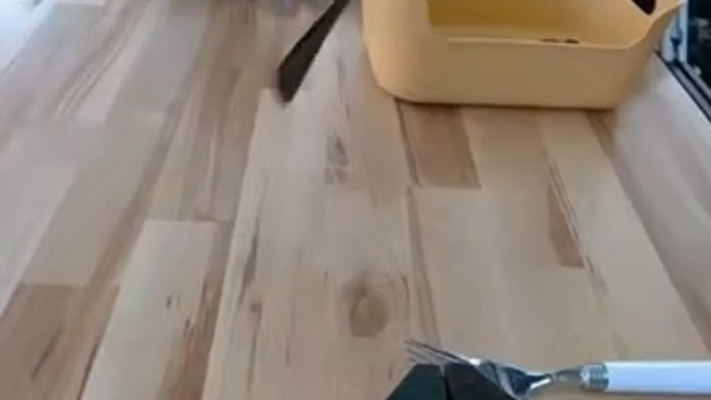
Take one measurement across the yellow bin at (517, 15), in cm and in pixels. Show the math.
Actual size ≈ 19.1 cm
Opposite edges: (364, 7), (667, 25)
Apparent size = sqrt((667 - 364)^2 + (25 - 7)^2) = 304 px
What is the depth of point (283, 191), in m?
0.36
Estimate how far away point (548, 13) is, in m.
0.53
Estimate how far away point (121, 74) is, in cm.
43.3
